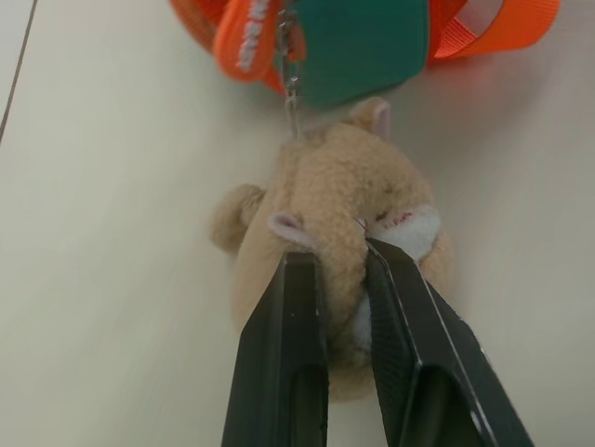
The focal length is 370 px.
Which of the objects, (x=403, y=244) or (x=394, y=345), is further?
(x=403, y=244)

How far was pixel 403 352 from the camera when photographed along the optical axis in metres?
0.06

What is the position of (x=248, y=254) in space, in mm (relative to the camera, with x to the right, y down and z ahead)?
(-13, 8, 97)

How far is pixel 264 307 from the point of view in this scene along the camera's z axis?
7.1 cm

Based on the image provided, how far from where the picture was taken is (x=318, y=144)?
0.332 feet

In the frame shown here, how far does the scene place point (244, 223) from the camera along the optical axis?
4.63 inches

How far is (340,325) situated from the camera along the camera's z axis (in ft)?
0.27

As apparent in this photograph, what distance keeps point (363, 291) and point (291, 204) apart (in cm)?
2.8

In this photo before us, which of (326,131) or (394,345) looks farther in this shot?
(326,131)

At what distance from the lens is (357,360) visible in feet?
0.27

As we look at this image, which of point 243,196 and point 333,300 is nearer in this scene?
point 333,300

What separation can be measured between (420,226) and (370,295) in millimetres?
29

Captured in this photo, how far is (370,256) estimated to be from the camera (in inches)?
3.24

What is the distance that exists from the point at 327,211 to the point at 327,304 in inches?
0.86

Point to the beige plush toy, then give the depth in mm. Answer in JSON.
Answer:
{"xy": [344, 199], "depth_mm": 90}

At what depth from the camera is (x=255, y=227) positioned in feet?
0.32

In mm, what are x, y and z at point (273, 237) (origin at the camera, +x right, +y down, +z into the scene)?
(-6, 3, 90)
